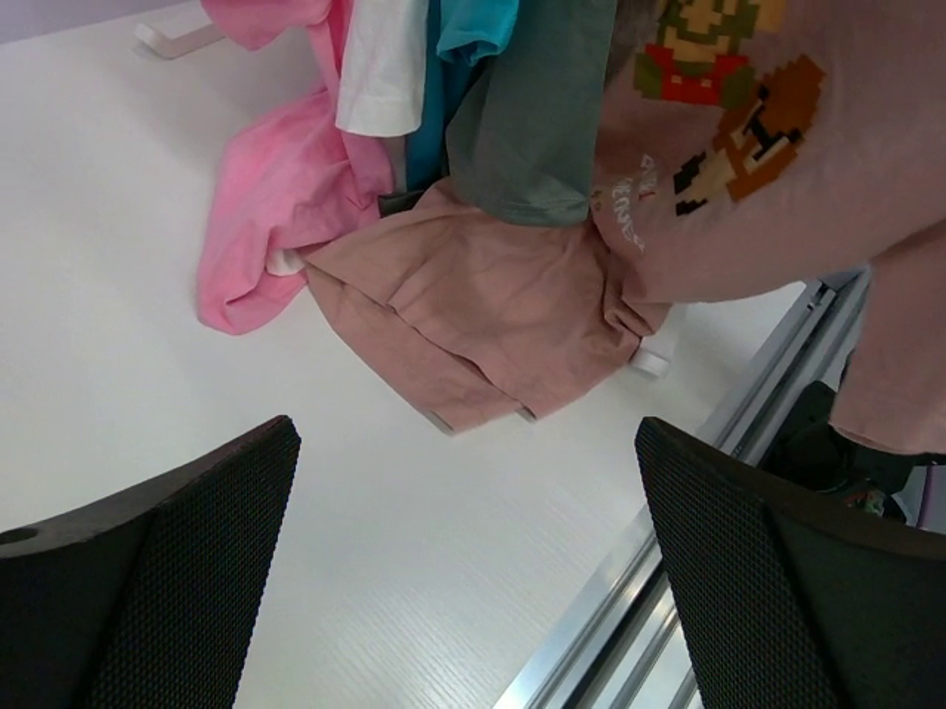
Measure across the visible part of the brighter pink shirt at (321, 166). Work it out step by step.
Physical size ~ 14.1 cm
Edge pixels: (221, 165), (389, 168)
Size in the image = sqrt((389 - 221)**2 + (168 - 165)**2) = 168 px
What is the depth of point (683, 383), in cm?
50.5
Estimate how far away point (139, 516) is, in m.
0.084
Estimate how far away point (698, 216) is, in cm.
36.9
